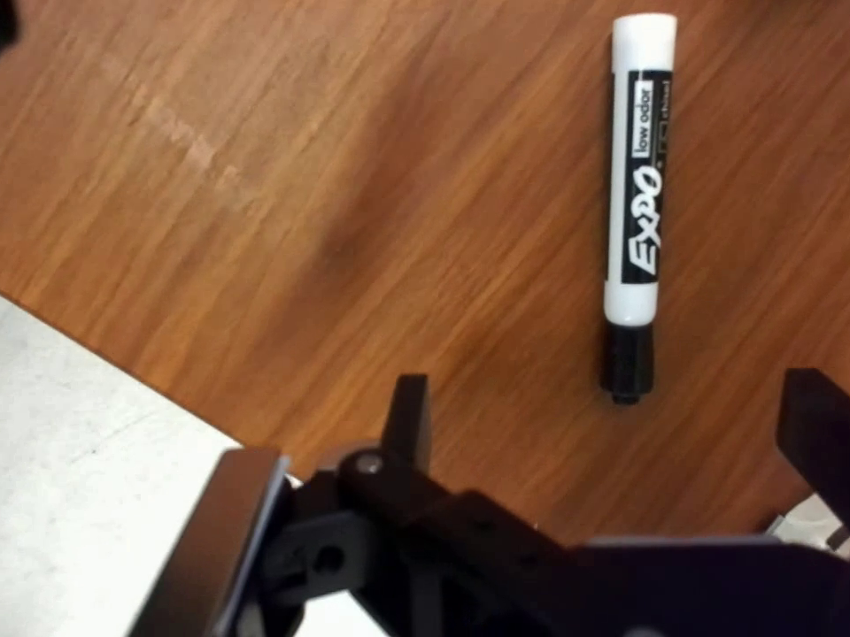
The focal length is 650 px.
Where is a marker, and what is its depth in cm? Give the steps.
Location: (636, 195)
Opposite edges: (609, 206), (662, 210)
Apparent size = √((662 - 609)² + (210 - 206)²) = 53 px
True size ≈ 1.6 cm
Depth = focal length × true size / apparent size = 650 × 1.6 / 53 = 19.6 cm
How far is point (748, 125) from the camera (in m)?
0.205
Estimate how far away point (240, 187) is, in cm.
20.2
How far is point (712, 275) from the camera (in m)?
0.216
